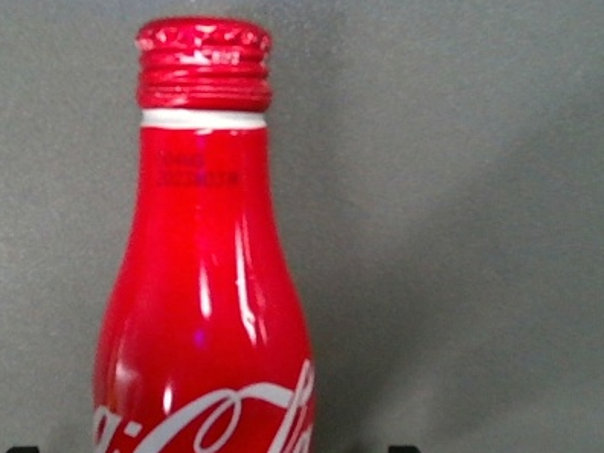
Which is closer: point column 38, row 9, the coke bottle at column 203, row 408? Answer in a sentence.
The coke bottle at column 203, row 408 is closer to the camera.
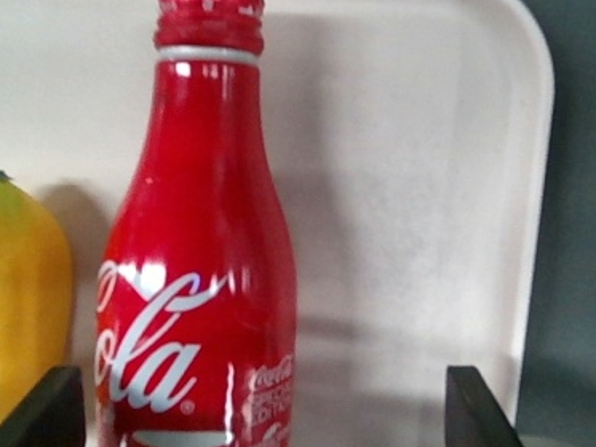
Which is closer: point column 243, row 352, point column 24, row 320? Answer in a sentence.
Point column 243, row 352 is closer to the camera.
